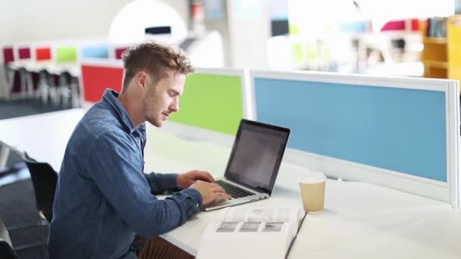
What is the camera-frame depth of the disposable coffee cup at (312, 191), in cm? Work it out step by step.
Opposite edges: (312, 171), (312, 212)
Real span parallel to the image plane ≈ 12.2 cm
Apparent span = 212 - 171 = 41 px
Focal length ≈ 620 px
Distance from the camera = focal length × real span / apparent span = 620 × 12.2 / 41 = 184.5 cm
